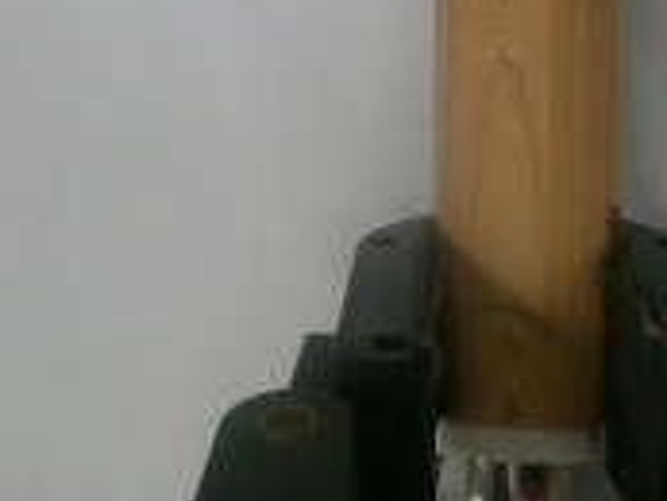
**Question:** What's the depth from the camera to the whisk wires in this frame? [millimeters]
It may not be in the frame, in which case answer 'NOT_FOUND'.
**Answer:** NOT_FOUND

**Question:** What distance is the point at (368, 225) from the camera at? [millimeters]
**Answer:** 120 mm

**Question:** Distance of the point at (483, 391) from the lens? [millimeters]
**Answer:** 89 mm

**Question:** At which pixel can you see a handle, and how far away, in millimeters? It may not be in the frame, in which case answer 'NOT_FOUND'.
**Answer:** (526, 140), 87 mm

